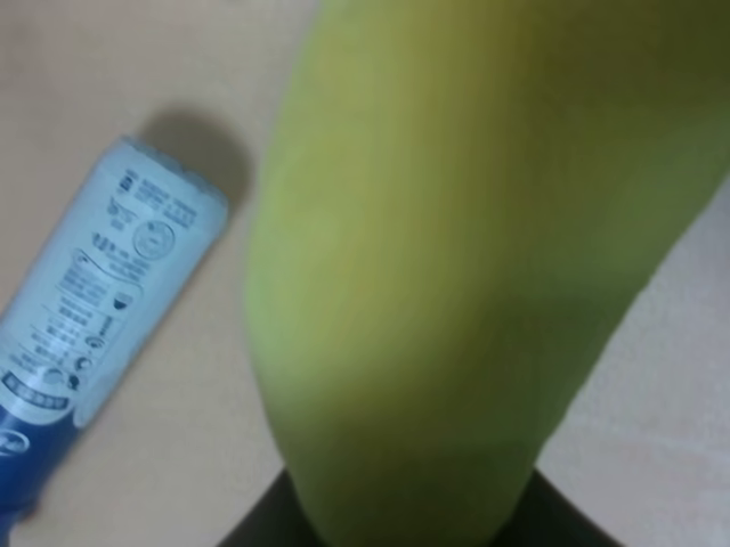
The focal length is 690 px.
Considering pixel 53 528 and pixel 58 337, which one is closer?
pixel 58 337

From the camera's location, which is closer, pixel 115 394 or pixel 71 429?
pixel 71 429

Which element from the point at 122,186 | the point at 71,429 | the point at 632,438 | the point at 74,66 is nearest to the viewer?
the point at 122,186

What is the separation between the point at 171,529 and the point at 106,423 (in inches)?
2.16

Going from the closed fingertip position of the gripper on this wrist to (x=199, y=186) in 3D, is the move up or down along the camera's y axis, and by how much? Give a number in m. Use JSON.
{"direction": "up", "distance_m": 0.064}

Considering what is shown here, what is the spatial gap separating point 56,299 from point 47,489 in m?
0.105

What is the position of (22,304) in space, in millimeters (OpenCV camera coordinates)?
(-126, 10, 253)

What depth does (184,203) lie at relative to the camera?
250mm

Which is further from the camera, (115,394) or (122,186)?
(115,394)

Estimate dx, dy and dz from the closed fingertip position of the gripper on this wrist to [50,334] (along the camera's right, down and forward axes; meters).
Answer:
(-0.118, -0.010, 0.126)

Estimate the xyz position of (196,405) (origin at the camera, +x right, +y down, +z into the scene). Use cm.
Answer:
(-7.6, 5.6, 30.2)

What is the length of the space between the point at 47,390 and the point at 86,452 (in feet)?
0.201

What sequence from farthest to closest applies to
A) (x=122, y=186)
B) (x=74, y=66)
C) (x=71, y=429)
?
(x=74, y=66) > (x=71, y=429) > (x=122, y=186)

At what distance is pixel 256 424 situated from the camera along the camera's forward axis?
30.4 centimetres

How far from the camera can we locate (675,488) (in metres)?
0.314

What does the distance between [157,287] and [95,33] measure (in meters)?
0.113

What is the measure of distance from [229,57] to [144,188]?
77 mm

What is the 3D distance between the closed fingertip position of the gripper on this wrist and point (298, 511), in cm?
4.1

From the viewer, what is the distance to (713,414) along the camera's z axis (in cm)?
31.1

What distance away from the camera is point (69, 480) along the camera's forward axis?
30.4 centimetres

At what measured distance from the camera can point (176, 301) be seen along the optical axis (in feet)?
0.976

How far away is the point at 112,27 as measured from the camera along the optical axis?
0.939 ft

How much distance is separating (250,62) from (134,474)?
0.605 ft

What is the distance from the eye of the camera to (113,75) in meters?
0.288

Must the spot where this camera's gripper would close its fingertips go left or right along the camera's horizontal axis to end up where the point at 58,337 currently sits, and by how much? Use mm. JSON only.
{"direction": "left", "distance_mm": 115}

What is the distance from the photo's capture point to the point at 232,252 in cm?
29.7

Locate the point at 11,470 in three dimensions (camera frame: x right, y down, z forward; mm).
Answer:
(-133, 71, 259)
